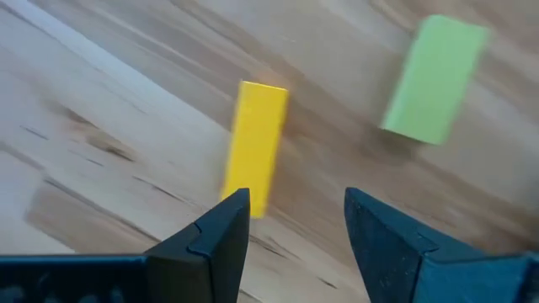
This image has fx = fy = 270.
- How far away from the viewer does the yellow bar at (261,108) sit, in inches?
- Approximately 6 inches
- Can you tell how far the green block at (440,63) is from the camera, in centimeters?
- Approximately 14 centimeters
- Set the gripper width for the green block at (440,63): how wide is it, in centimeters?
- Approximately 3 centimeters
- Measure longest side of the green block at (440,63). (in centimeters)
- Approximately 6 centimeters
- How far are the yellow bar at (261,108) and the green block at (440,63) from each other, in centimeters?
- Approximately 10 centimeters
